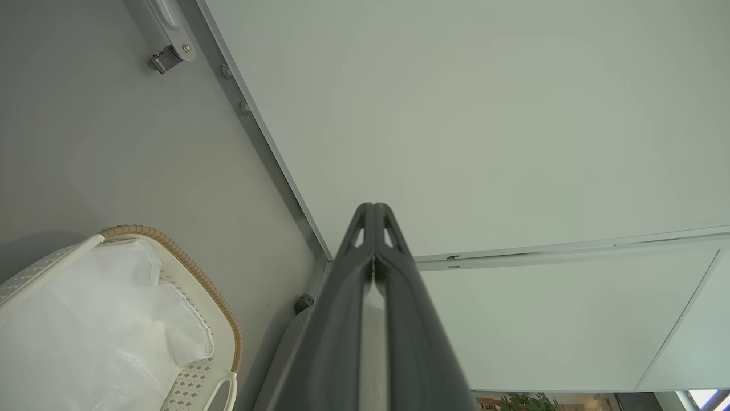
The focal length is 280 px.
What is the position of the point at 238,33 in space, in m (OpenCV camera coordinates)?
(-0.275, -0.344, 0.584)

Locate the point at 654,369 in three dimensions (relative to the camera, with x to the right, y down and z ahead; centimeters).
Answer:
(118.5, 72.3, 107.5)

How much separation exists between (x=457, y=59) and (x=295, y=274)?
2.415 feet

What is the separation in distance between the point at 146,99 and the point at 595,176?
3.146ft

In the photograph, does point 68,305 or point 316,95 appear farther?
point 316,95

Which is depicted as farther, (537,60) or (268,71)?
(268,71)

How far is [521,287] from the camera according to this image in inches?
35.97

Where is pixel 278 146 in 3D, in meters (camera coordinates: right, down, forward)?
(-0.233, -0.128, 0.736)

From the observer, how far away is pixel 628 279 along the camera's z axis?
82.2cm

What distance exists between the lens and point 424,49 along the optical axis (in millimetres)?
549

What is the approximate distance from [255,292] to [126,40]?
58.9cm

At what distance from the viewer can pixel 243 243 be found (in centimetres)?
68.7

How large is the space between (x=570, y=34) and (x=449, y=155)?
1.037 feet

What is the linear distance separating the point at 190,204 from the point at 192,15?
0.437 metres

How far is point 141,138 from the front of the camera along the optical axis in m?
0.482

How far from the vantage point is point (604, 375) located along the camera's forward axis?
1161mm

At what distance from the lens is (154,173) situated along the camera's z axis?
498mm

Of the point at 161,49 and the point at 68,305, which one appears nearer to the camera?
the point at 68,305

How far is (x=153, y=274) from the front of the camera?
14.70 inches

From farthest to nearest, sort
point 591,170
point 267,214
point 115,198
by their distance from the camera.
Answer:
point 267,214
point 591,170
point 115,198

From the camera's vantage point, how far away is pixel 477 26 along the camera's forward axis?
1.675ft

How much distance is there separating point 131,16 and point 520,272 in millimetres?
1149

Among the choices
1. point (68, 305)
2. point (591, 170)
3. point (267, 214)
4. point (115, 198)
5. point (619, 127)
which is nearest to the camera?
point (68, 305)
